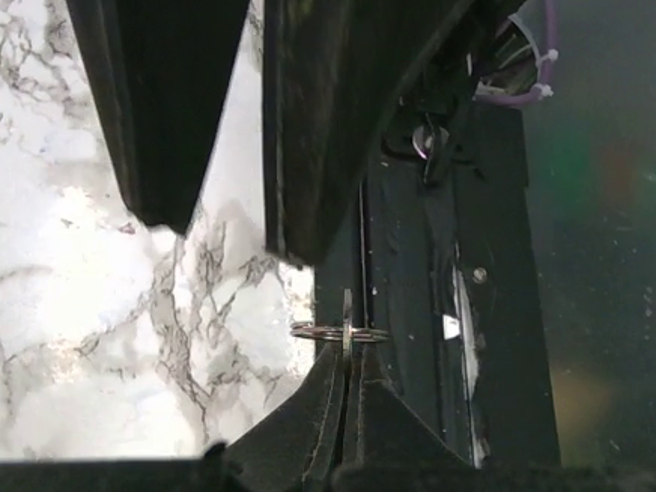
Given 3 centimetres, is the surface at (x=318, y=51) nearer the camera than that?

No

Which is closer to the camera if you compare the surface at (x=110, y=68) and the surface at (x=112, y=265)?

The surface at (x=110, y=68)

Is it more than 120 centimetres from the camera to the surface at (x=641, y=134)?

No

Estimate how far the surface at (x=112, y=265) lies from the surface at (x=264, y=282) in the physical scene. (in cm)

8.4 centimetres

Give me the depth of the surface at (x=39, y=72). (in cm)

36.3 centimetres

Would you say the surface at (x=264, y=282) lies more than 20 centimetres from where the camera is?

Yes

